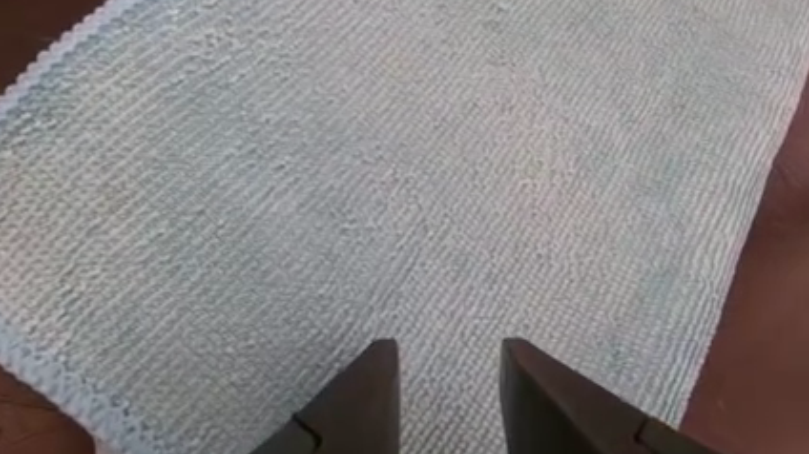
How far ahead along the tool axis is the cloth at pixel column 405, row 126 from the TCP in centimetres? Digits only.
4
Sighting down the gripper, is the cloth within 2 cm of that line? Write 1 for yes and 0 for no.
0
